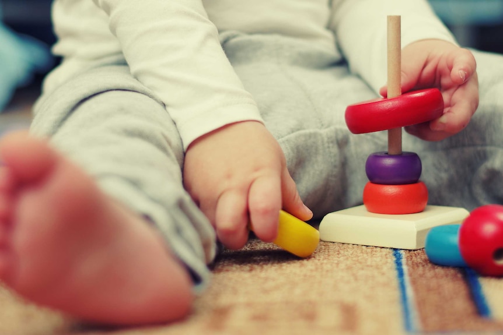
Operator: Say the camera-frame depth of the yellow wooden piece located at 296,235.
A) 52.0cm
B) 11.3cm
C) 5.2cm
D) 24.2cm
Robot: A
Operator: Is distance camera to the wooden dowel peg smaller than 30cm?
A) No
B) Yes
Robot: A
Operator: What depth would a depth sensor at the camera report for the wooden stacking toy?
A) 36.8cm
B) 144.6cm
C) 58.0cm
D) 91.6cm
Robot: C
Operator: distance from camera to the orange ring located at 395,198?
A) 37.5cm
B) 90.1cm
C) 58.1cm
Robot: C
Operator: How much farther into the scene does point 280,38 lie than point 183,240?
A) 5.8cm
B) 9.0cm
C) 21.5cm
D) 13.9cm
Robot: C
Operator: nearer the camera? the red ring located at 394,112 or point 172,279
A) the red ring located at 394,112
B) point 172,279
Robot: B
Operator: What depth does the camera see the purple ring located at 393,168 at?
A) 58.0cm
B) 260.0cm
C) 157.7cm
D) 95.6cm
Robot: A
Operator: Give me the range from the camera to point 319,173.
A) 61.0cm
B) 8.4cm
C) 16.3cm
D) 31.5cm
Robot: A
